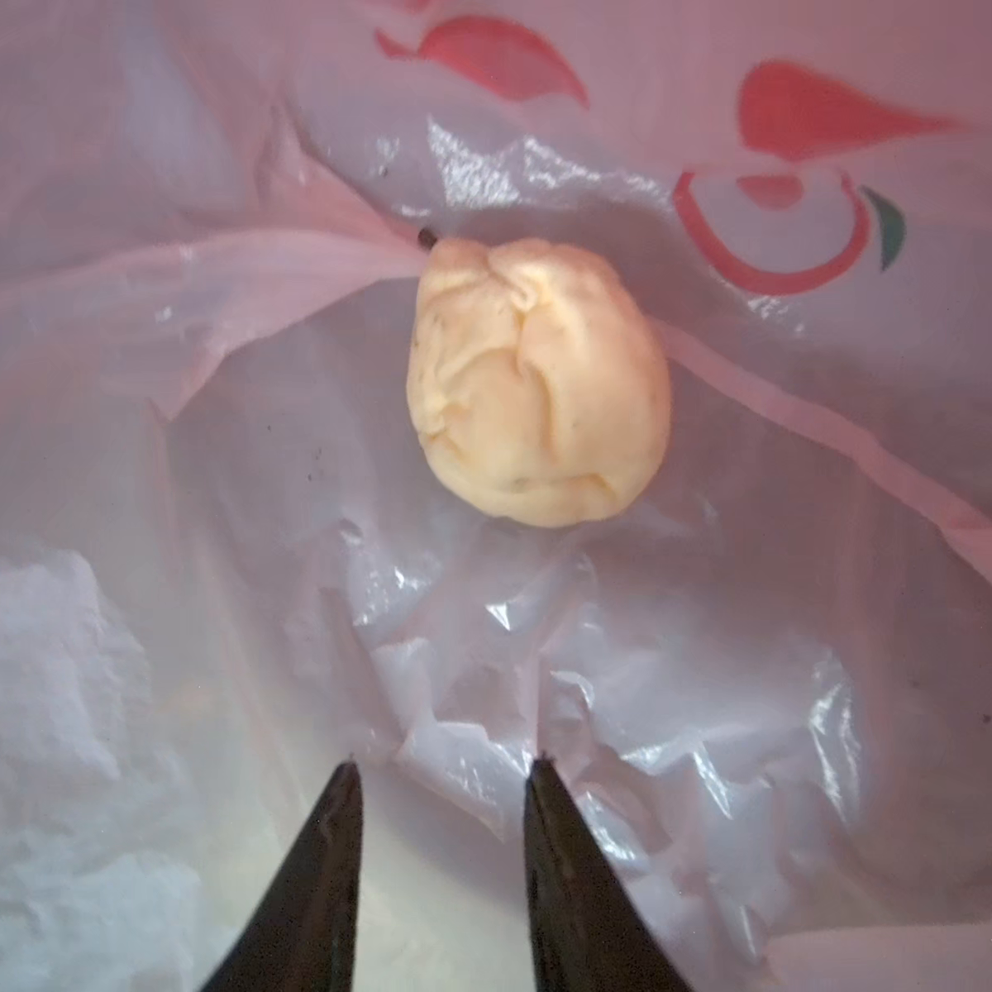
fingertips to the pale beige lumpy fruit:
83 millimetres
